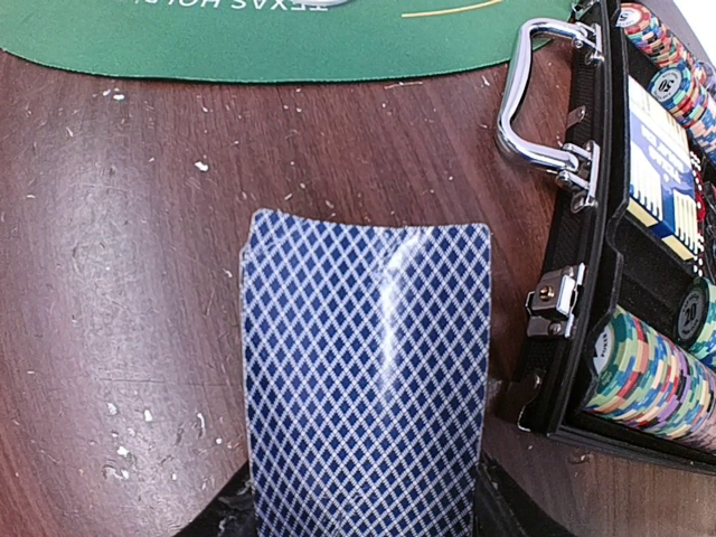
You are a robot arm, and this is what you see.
Distance (the surface at [179, 401], the surface at [126, 103]) = 112 millimeters
camera range to the surface at [592, 510] = 135 millimeters
the surface at [179, 401] vs the surface at [328, 322] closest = the surface at [328, 322]
the surface at [592, 510] → the surface at [503, 455] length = 72 millimeters
the surface at [399, 235] distance to camera = 89 millimeters
the surface at [503, 455] camera depth = 130 millimeters
distance camera to the surface at [126, 103] = 119 millimeters
